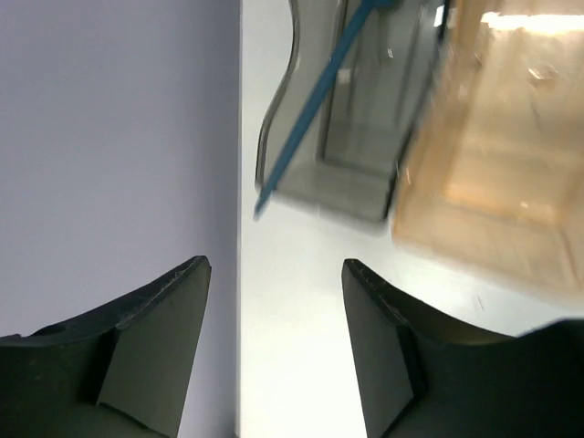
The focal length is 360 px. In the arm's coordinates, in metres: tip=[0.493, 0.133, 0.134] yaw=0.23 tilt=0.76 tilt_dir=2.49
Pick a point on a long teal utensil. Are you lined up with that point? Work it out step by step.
Long teal utensil: pixel (327, 78)
Spot straight below the gripper: (368, 205)
Offset right in the image: about -0.021 m
Offset up in the image: about 0.080 m
Image right, in the arm's axes = (cos(yaw), sin(yaw)) = (cos(0.23), sin(0.23)) = (0.974, 0.228)
Image up, in the arm's axes = (-sin(yaw), cos(yaw)) = (-0.228, 0.974)
Move = offset right * image right + offset up * image up = -0.021 * (0.974, 0.228) + 0.080 * (-0.228, 0.974) = (-0.039, 0.073) m
Goal = tip + move = (0.493, 0.133) + (-0.039, 0.073) = (0.454, 0.206) m
Length of the move = sqrt((-0.039)^2 + 0.073^2) = 0.083 m
Lined up (within 0.02 m)? 0.083 >= 0.02, so no
